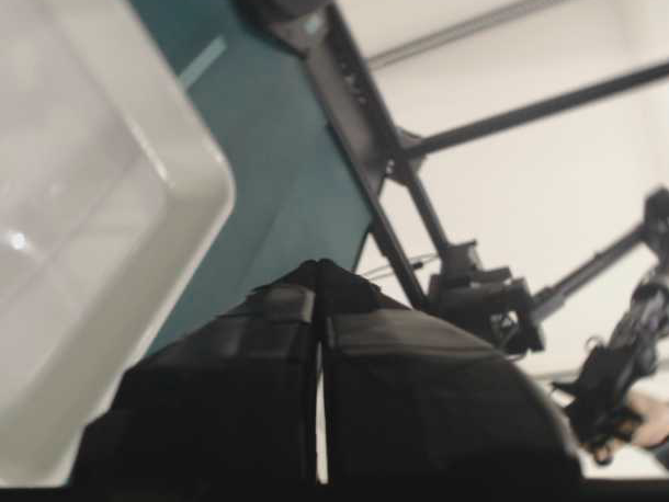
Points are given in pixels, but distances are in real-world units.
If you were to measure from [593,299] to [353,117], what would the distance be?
1214mm

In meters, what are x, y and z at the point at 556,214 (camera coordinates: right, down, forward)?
(0.545, -0.090, 1.723)

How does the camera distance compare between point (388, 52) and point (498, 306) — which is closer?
point (498, 306)

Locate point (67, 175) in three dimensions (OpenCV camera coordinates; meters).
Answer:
(-0.170, -0.048, 0.439)

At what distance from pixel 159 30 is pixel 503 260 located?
1.382m

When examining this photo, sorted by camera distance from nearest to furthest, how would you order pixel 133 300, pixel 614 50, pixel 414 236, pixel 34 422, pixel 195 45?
pixel 34 422
pixel 133 300
pixel 195 45
pixel 414 236
pixel 614 50

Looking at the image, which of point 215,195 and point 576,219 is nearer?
point 215,195

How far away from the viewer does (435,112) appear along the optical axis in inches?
62.44

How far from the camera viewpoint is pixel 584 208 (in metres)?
1.703

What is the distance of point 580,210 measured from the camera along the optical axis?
1708 millimetres

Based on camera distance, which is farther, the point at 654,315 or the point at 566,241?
the point at 566,241

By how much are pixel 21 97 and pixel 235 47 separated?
0.990 feet

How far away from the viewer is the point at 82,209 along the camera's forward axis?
444mm

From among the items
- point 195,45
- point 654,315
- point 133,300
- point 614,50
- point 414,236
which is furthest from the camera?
point 614,50

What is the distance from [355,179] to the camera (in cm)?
88.5

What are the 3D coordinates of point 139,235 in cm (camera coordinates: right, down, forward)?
(-13.7, -1.1, 48.7)

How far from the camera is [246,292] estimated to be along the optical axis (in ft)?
1.972

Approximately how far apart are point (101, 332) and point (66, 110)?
0.150 metres

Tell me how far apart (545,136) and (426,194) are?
2.183 feet

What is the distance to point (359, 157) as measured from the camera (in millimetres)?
894

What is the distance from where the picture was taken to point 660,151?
5.232ft

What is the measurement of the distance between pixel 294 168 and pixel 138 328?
0.357m

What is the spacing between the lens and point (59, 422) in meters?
0.360
